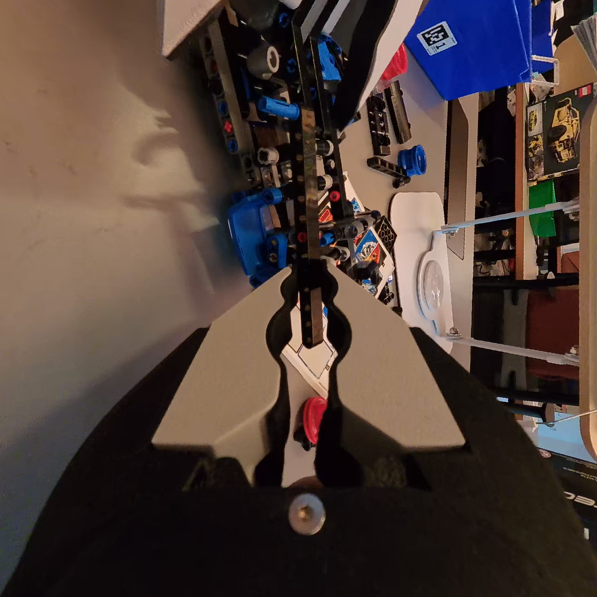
How far is pixel (208, 404) to pixel (519, 86) (millimeters)? Answer in a sentence.
Answer:
The estimated distance from pixel (519, 86) to pixel (208, 404) is 2131 mm.
How far is pixel (307, 81) to pixel (91, 390) (millimeters)? Answer in a sentence.
Answer:
The estimated distance from pixel (91, 390) to pixel (307, 81) is 156 mm.
How far is pixel (476, 267) to pixel (36, 58) (millimeters)? Answer in a sentence.
Answer:
The estimated distance from pixel (36, 58) to pixel (476, 267) is 2786 mm.
Depth reading at pixel (208, 404) (millimeters)? Answer in a sentence.
Answer:
In camera coordinates, pixel (208, 404) has a depth of 72 mm.
Quick sanity check: pixel (26, 174) more than 200 mm out from the camera?
Answer:
no
Relative to the camera, is pixel (91, 390) farther off than pixel (519, 86)?
Answer:
no
Is it pixel (476, 267) or pixel (307, 81) that's farther from the camera? Answer in a sentence.
Answer:
When pixel (476, 267) and pixel (307, 81) are compared by camera distance, the farther is pixel (476, 267).
How far away from the viewer does pixel (36, 58) sit (millimeters)? Answer in a sentence.
Answer:
Looking through the camera, pixel (36, 58) is about 113 mm away.
